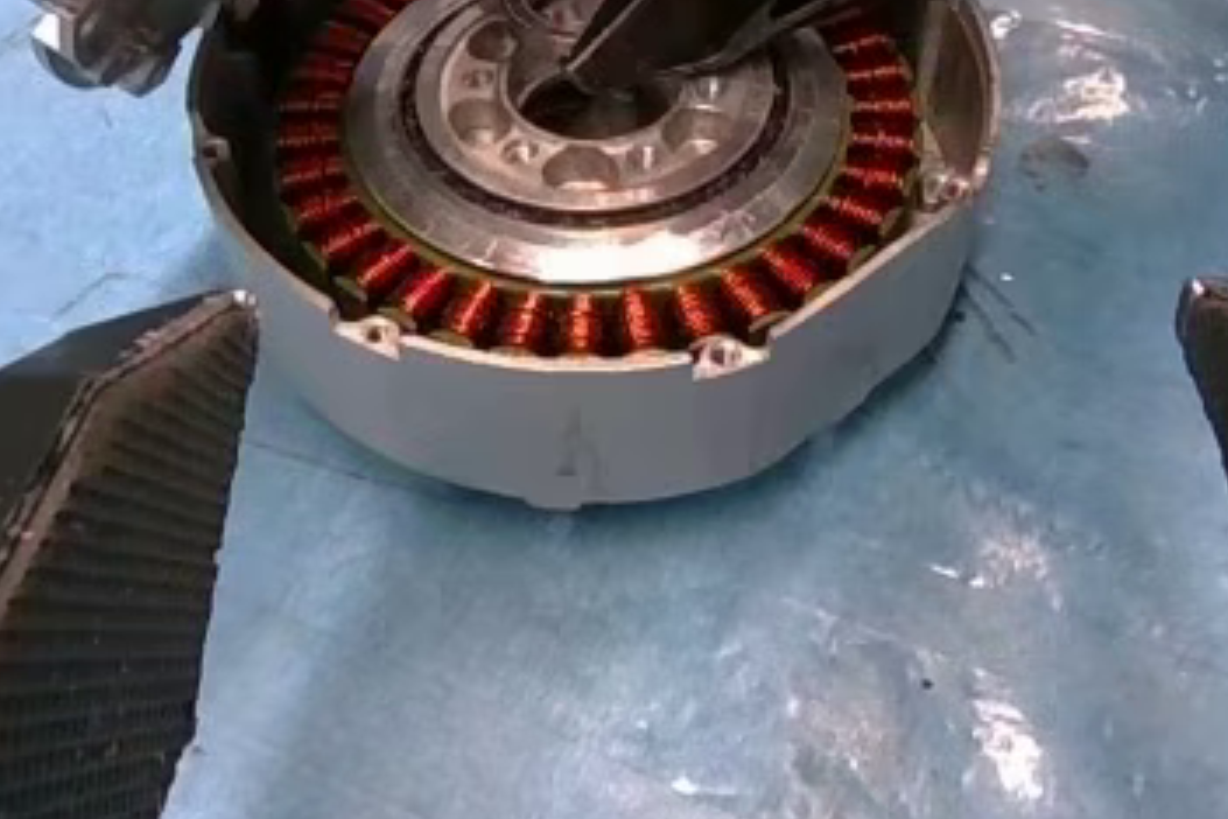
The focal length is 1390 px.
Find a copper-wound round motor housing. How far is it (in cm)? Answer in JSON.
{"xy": [596, 355], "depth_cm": 13.9}
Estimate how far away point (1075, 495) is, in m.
0.157
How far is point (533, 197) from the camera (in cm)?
15.1
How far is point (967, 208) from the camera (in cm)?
15.0
